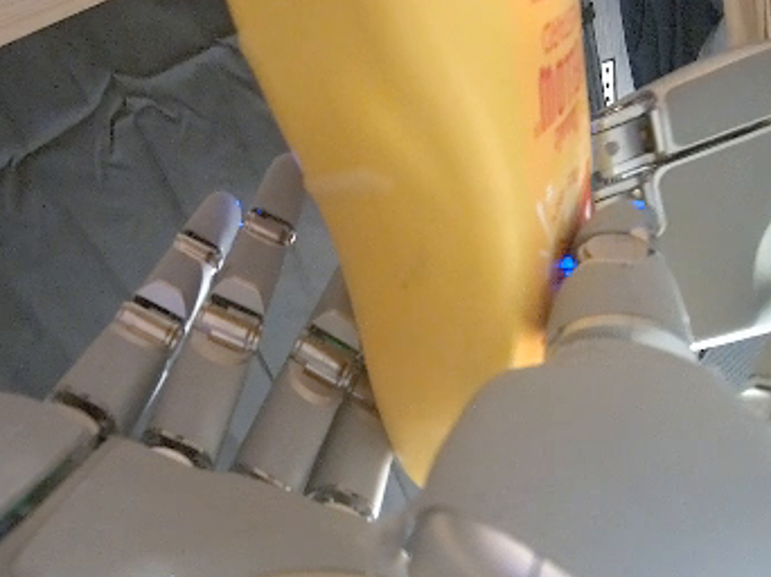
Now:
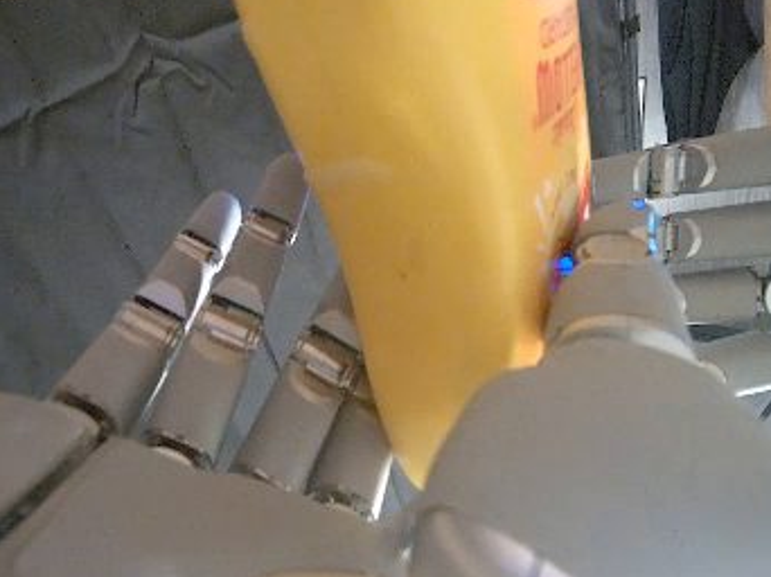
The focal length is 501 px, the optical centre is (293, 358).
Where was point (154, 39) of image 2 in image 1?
[125, 79]
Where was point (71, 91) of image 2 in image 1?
[50, 137]
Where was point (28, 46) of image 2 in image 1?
[6, 99]
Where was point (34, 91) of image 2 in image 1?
[15, 140]
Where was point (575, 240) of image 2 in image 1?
on the gripper
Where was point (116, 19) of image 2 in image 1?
[87, 65]
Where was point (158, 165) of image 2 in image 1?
[139, 197]
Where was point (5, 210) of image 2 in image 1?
out of view
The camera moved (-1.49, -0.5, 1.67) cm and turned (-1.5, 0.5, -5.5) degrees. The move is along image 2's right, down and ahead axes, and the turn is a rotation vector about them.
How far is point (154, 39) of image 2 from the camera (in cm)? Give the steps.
Same point in image 1: (125, 79)
Lens distortion: small, but non-square pixels can throw off triangulation
Estimated depth ≈ 47.3 cm
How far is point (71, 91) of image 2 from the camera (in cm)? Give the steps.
Same point in image 1: (50, 137)
Lens distortion: small, but non-square pixels can throw off triangulation
Estimated depth ≈ 45.0 cm
